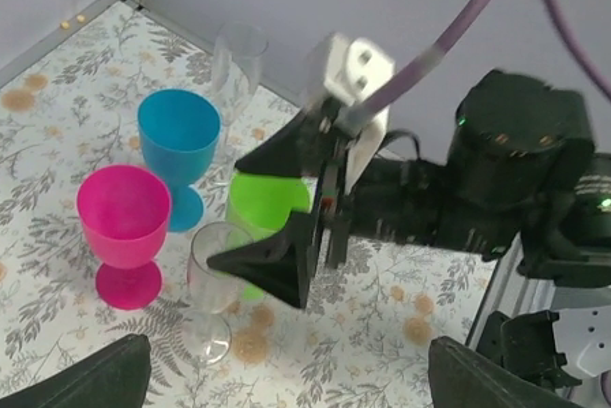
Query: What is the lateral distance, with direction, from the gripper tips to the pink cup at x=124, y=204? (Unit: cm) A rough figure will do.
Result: left by 17 cm
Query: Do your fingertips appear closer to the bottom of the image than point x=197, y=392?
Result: no
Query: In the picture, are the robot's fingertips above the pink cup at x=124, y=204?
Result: no
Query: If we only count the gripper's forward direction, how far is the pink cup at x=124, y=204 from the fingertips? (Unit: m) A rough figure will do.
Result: roughly 0.32 m
